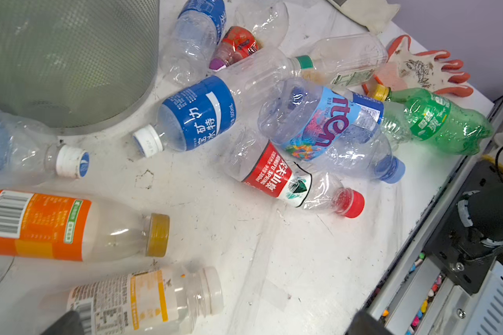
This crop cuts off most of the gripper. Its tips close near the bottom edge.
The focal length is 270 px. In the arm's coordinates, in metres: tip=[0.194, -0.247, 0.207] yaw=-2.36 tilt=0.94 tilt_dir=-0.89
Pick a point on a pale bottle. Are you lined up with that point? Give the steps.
Pale bottle: pixel (146, 306)
Going straight down, the gripper lands at: (193, 323)
Offset right in the picture ≈ -0.039 m
Offset up in the picture ≈ 0.012 m
Picture right, in the arm's axes = (cos(yaw), sin(yaw)) = (cos(-2.36), sin(-2.36)) = (-0.710, -0.704)
Picture up, in the arm's axes = (-sin(yaw), cos(yaw)) = (0.704, -0.710)
Move = offset right · picture right + offset up · picture up = -0.039 · (-0.710, -0.704) + 0.012 · (0.704, -0.710) = (0.036, 0.019) m
Target = tip + move = (0.194, -0.247) + (0.036, 0.019) = (0.230, -0.228) m
Length of the move = √(0.036² + 0.019²) = 0.041 m
Lined up (within 0.02 m)? 0.041 ≥ 0.02, so no
